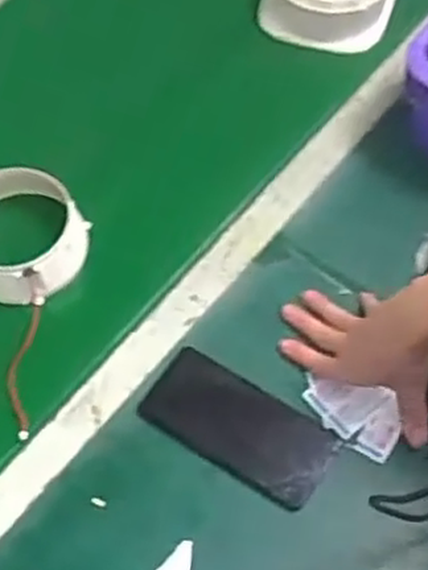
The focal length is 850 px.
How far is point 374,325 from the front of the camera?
0.658m

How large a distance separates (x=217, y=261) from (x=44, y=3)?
0.378 meters

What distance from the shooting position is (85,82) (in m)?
0.984

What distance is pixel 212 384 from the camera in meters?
0.728

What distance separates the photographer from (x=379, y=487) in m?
0.690

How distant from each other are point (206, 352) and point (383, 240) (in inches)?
7.92

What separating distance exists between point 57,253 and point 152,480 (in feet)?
0.712

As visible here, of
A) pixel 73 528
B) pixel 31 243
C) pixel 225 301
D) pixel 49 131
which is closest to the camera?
pixel 73 528

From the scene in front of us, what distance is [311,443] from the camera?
0.710 metres

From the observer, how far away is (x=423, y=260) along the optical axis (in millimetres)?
795

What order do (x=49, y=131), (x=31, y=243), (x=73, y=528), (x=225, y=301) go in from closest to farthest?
(x=73, y=528), (x=225, y=301), (x=31, y=243), (x=49, y=131)

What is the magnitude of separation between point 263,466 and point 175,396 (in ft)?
0.310

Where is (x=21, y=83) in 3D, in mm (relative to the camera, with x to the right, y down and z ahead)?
(-214, -224, 952)

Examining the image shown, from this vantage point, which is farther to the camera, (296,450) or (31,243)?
(31,243)

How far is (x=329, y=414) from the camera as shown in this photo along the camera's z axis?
72.2 centimetres

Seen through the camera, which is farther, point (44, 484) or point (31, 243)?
point (31, 243)

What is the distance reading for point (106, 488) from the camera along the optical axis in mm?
683

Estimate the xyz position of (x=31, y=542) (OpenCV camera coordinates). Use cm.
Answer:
(-14.6, 20.6, 66.0)

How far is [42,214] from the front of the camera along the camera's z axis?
33.20 inches

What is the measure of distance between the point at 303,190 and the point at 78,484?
1.162 feet

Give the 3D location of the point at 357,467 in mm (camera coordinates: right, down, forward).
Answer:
(117, 150, 700)

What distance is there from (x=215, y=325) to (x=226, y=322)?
0.011 meters
